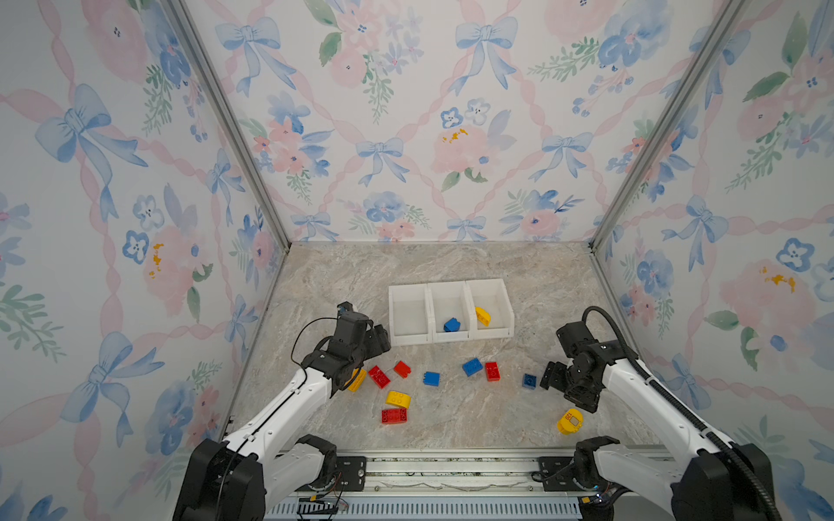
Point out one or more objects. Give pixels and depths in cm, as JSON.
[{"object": "yellow printed lego piece", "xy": [572, 420], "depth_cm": 80.6}, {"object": "long red lego brick", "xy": [380, 377], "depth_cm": 88.6}, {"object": "dark blue lego brick", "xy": [529, 381], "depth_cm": 88.3}, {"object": "small red lego brick", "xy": [400, 367], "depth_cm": 92.1}, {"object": "yellow lego brick", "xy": [403, 400], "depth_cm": 85.8}, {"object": "red lego brick", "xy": [491, 368], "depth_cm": 91.2}]
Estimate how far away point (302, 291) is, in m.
1.087
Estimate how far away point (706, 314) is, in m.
0.783
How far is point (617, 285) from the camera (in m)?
1.140
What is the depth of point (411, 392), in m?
0.882
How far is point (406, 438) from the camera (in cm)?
80.8
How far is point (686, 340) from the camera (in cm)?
84.0
